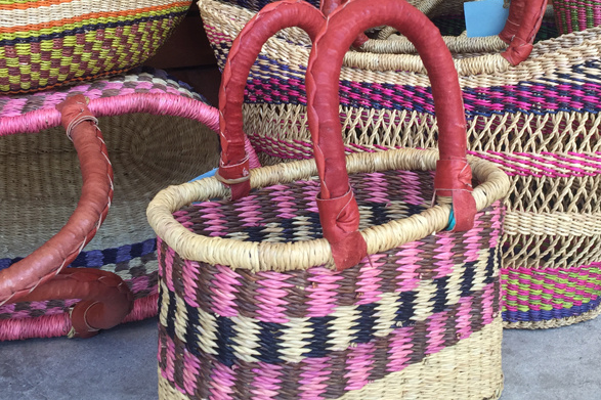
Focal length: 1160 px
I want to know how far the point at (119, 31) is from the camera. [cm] about 103.2 centimetres
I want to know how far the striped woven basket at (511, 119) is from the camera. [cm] about 98.2 centimetres
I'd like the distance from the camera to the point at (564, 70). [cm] about 97.2 centimetres
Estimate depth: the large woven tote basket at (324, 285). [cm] about 78.6 centimetres
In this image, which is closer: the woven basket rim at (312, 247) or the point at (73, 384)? the woven basket rim at (312, 247)
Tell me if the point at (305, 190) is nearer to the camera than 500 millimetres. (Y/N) N
